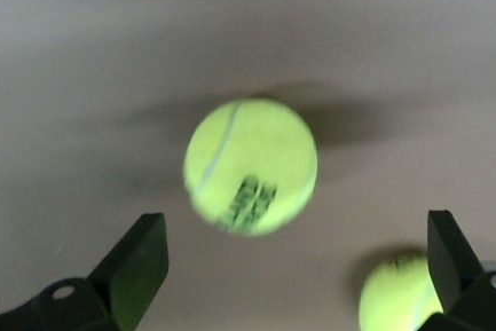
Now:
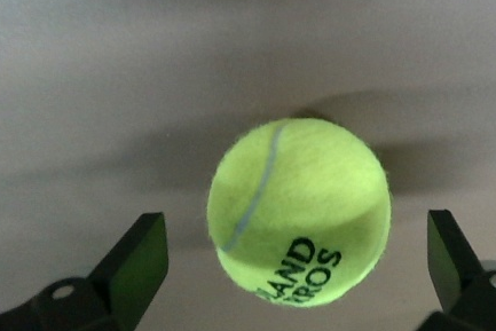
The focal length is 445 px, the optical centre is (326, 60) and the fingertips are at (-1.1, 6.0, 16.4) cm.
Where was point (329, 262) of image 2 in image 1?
[267, 199]
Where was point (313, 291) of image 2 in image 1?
[256, 221]
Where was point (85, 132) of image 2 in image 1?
[87, 95]
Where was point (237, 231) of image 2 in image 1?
[204, 178]
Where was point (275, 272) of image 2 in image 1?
[229, 206]
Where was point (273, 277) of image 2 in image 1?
[227, 211]
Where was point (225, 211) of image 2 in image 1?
[196, 163]
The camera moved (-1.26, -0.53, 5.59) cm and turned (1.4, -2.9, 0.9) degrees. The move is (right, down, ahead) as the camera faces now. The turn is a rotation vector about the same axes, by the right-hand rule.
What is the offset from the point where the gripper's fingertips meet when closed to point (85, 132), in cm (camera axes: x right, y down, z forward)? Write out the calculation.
In image 1: (87, 95)
Lens distortion: small
Corrected for the turn = (87, 95) rotated by (-1.4, 2.9, -0.9) degrees = (115, 108)
Parallax in x = 115 − 85 = 30 px
Pixels from centre = 115 − 326 = -211 px
Depth = (focal length × move right − pixels from centre × move ahead) ÷ parallax = (445 × (-1.26) − (-211) × 5.59) ÷ 30 = (-560.7 − (-1179.49)) ÷ 30 = 618.79 ÷ 30 = 20.6 cm
Right of the camera ≈ -11.3 cm
Down from the camera ≈ 3.4 cm
Offset = (right, down, depth) − fingertips = (-11.3, 3.4, 20.6) − (-1.1, 6.0, 16.4) = (-10.2, -2.6, 4.2) cm
If I closed now, would that point be between the fingertips? no
